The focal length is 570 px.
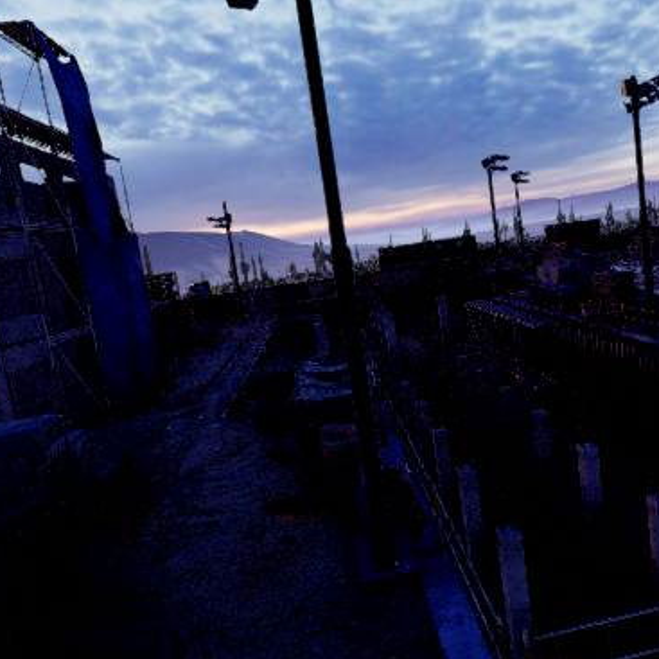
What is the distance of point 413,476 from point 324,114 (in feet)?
29.5

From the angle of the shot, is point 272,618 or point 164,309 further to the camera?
point 164,309

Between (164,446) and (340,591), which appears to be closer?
(340,591)

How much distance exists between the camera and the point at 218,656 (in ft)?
29.9

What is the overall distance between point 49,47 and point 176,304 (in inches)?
947

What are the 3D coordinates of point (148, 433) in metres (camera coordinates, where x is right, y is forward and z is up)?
(-6.49, 22.59, -3.82)

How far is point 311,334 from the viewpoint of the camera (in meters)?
70.8

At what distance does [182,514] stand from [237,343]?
28940 mm

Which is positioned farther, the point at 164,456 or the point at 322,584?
the point at 164,456

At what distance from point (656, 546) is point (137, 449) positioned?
17274 mm

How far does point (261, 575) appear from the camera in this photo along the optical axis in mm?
11306

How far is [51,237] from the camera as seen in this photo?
1040 inches

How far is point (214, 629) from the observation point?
9.87m

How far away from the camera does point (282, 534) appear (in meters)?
12.5

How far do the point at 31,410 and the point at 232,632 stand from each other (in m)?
24.7

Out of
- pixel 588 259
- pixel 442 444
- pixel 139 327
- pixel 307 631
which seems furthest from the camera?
pixel 588 259

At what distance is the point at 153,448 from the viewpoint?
66.8 feet

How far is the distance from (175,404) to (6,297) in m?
13.5

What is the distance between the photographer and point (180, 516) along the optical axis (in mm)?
14599

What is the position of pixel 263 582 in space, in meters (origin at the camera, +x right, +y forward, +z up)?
(-1.13, 11.06, -4.68)

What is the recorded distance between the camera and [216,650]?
9.26 m

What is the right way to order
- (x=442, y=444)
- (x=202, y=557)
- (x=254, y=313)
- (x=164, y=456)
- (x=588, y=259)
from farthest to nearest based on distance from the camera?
(x=254, y=313) > (x=588, y=259) > (x=442, y=444) > (x=164, y=456) > (x=202, y=557)

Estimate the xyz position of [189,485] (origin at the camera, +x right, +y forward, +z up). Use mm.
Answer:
(-3637, 16390, -4207)
